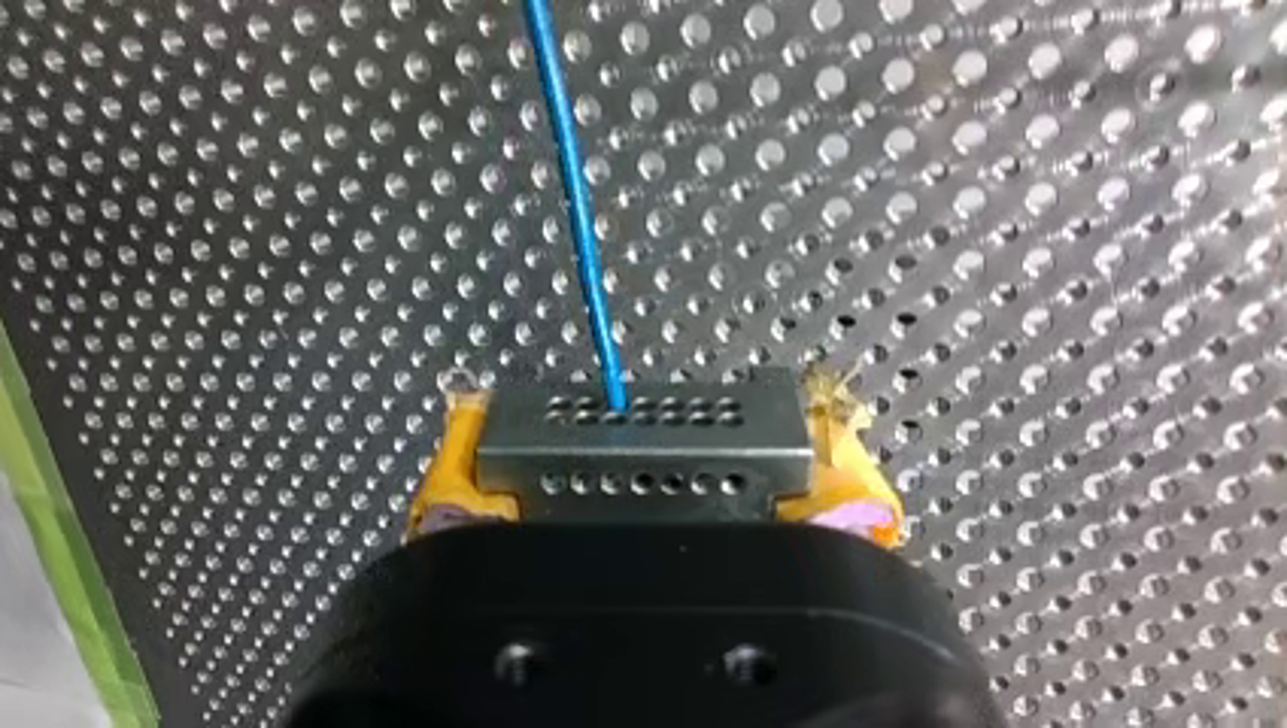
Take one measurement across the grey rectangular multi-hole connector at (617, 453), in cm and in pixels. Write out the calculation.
True size: about 4.3 cm
Edges: (477, 462), (807, 442)
Apparent size = sqrt((807 - 477)^2 + (462 - 442)^2) = 331 px
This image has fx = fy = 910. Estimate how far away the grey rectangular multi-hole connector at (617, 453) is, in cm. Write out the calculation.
Depth = focal length * true size / apparent size = 910 * 4.3 / 331 = 11.8 cm
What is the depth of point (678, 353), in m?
0.335
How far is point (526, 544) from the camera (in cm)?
8.5
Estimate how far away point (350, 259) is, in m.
0.361
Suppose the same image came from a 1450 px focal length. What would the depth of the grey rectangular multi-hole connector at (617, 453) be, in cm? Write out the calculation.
Depth = focal length * true size / apparent size = 1450 * 4.3 / 331 = 18.8 cm
